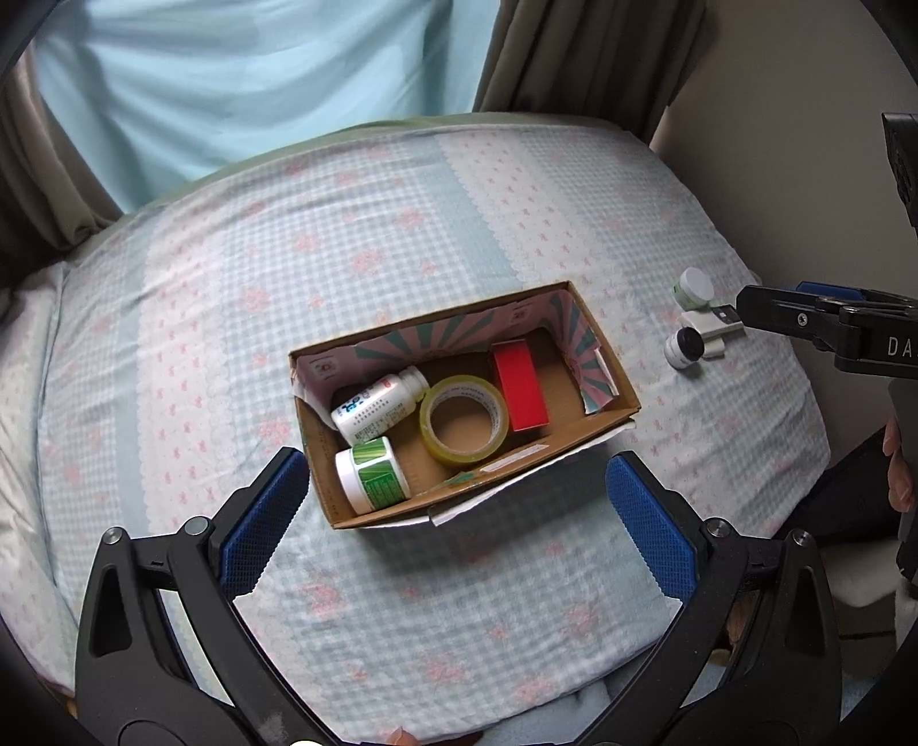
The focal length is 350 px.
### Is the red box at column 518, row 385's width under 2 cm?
No.

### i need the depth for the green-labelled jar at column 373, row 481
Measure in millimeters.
301 mm.

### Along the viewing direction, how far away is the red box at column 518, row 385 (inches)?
15.2 in.

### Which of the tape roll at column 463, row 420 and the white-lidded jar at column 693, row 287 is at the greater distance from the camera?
The white-lidded jar.

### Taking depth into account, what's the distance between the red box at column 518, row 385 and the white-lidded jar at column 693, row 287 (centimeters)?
36.9 cm.

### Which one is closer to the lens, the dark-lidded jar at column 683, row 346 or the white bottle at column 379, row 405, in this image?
The white bottle.

